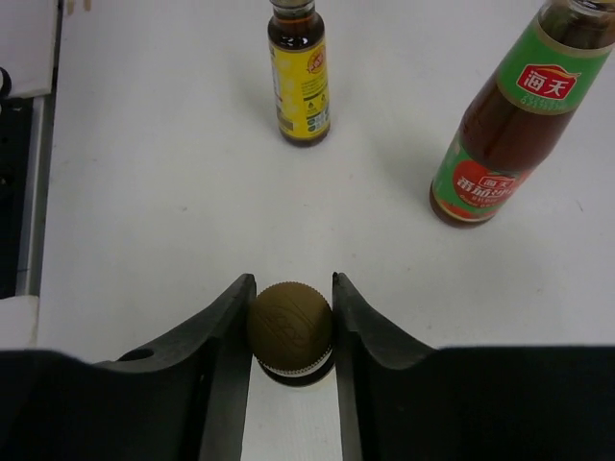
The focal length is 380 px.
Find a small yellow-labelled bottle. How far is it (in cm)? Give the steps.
Position in the image: (302, 88)
Opposite edges: (273, 74), (326, 70)
Span in pixels = sqrt((326 - 273)**2 + (74 - 70)**2) = 53 px
Real span ~ 3.7 cm
Distance = focal length * real span / span in pixels = 380 * 3.7 / 53 = 26.5 cm
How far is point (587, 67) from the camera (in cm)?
15.6
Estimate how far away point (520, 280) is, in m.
0.27
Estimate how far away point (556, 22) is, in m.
0.15
